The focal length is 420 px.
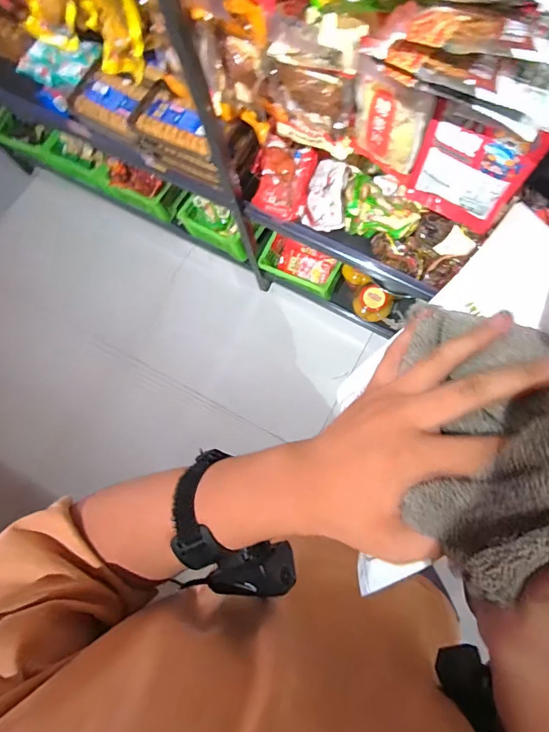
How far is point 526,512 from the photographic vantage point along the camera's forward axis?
17.4 cm

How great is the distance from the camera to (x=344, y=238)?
1.12m

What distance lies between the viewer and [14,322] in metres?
2.19

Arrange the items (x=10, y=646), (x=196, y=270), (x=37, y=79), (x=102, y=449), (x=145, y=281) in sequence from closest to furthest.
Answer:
(x=10, y=646) → (x=37, y=79) → (x=196, y=270) → (x=102, y=449) → (x=145, y=281)

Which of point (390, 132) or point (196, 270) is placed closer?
point (390, 132)

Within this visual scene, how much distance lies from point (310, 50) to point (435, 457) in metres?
0.75

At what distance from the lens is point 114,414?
2.24 metres

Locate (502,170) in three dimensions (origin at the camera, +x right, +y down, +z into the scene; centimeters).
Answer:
(39.5, -33.9, 67.5)

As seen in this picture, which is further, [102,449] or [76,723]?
[102,449]

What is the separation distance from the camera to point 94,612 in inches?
12.25

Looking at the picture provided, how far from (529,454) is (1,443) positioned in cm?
227.9

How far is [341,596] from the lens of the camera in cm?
37.0

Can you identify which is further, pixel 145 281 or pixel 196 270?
pixel 145 281

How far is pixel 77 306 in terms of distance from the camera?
2.34 meters

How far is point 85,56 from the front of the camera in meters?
1.22

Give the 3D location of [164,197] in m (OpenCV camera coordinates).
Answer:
(-0.391, -0.625, 1.577)

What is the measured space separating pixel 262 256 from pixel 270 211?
29.1 centimetres

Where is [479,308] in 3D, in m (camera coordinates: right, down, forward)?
(0.135, -0.038, 0.263)

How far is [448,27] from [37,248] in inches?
85.04

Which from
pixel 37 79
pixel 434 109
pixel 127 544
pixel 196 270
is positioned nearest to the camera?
pixel 127 544

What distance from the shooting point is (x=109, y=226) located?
2.22 metres

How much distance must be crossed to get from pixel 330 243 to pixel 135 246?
1.45 meters

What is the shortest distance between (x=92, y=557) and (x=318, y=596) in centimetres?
17.7
